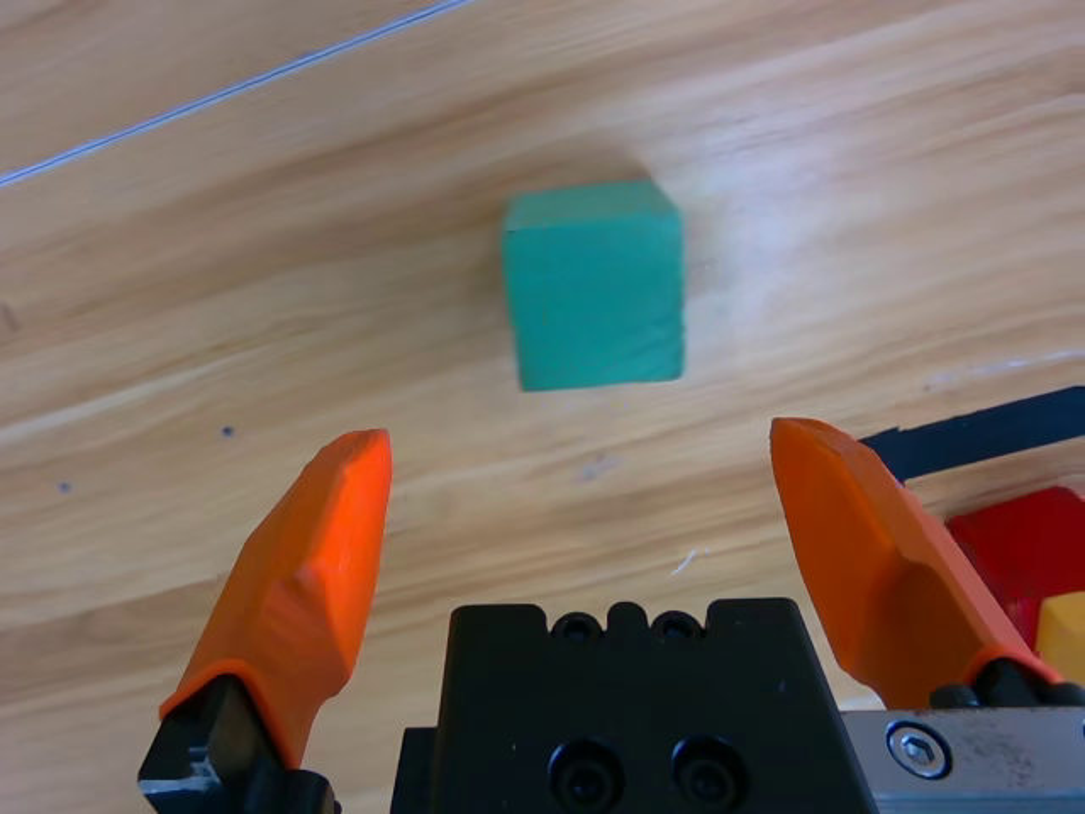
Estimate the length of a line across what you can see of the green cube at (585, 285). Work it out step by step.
Real span ≈ 4.0 cm
Edge pixels: (506, 292), (685, 277)
Span in pixels = √((685 - 506)² + (292 - 277)²) = 180 px
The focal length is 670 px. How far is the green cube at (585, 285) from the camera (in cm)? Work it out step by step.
Depth = focal length × real span / span in pixels = 670 × 4.0 / 180 = 14.9 cm
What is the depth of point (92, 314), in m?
0.200
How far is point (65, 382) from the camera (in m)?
0.211
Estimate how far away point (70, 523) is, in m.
0.238
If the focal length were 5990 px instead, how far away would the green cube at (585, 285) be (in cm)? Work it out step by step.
Depth = focal length × real span / span in pixels = 5990 × 4.0 / 180 = 133.1 cm
